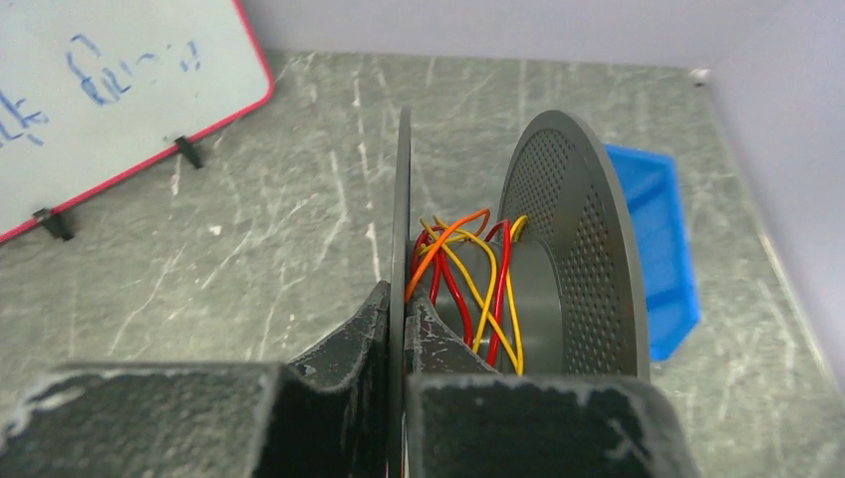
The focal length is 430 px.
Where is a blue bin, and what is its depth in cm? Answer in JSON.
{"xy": [647, 173], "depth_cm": 53.8}
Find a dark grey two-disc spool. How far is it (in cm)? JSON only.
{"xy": [579, 296], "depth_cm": 14.7}
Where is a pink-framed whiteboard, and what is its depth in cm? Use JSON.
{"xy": [131, 75], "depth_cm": 43.2}
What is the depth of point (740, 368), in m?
0.56
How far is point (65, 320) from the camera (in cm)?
43.0
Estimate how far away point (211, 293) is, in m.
0.47
